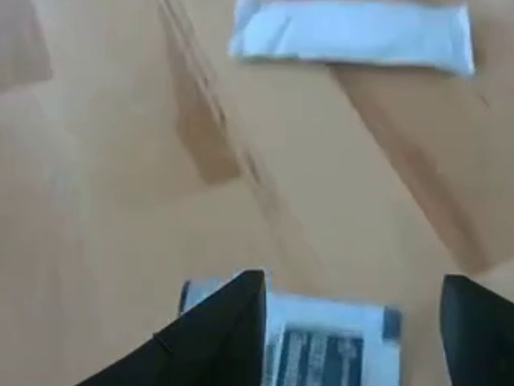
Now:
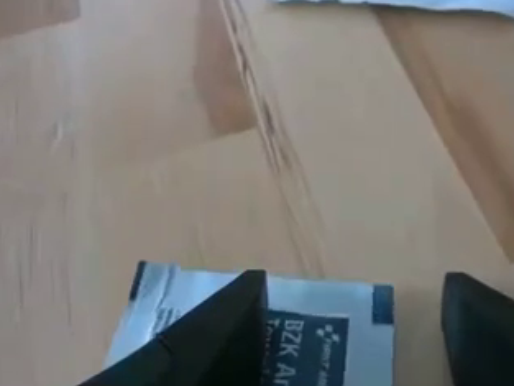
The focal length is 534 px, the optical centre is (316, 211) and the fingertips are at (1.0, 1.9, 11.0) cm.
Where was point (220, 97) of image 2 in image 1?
[204, 148]
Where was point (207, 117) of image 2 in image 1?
[195, 166]
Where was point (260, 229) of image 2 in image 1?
[260, 262]
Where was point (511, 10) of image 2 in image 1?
[442, 63]
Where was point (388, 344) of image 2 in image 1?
[396, 357]
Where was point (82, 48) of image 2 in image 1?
[62, 105]
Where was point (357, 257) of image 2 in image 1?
[351, 282]
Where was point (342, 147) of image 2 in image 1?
[320, 189]
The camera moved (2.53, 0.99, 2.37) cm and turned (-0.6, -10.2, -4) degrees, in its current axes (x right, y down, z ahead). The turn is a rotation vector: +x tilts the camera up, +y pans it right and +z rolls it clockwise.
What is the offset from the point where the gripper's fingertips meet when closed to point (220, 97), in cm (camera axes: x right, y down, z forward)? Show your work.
Match in image 1: (204, 148)
Lens distortion: small
Without the rotation = (204, 148) rotated by (0.6, 10.2, 4) degrees = (305, 139)
Parallax in x = 305 - 220 = 85 px
Pixels from centre = 305 - 316 = -11 px
Depth = (focal length * move right - pixels from centre * move ahead) / parallax = (534 * 2.53 - (-11) * 2.37) / 85 = (1351.02 - (-26.07)) / 85 = 1377.09 / 85 = 16.2 cm
Right of the camera = (x - centre x) * depth / focal length = (220 - 316) * 16.2 / 534 = -2.9 cm
Down from the camera = (y - centre y) * depth / focal length = (97 - 211) * 16.2 / 534 = -3.5 cm
From the fingertips = (right, down, depth) - fingertips = (-2.9, -3.5, 16.2) - (1.0, 1.9, 11.0) = (-3.9, -5.4, 5.2) cm
Would the fingertips close on that exact spot? no
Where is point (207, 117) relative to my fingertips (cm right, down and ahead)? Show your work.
Match in image 1: (195, 166)
Lens distortion: small
Without the rotation = (195, 166) rotated by (0.6, 10.2, 4) degrees = (295, 157)
Parallax in x = 295 - 207 = 88 px
Pixels from centre = 295 - 316 = -21 px
Depth = (focal length * move right - pixels from centre * move ahead) / parallax = (534 * 2.53 - (-21) * 2.37) / 88 = (1351.02 - (-49.77)) / 88 = 1400.79 / 88 = 15.9 cm
Right of the camera = (x - centre x) * depth / focal length = (207 - 316) * 15.9 / 534 = -3.2 cm
Down from the camera = (y - centre y) * depth / focal length = (117 - 211) * 15.9 / 534 = -2.8 cm
From the fingertips = (right, down, depth) - fingertips = (-3.2, -2.8, 15.9) - (1.0, 1.9, 11.0) = (-4.2, -4.7, 4.9) cm
Would the fingertips close on that exact spot? no
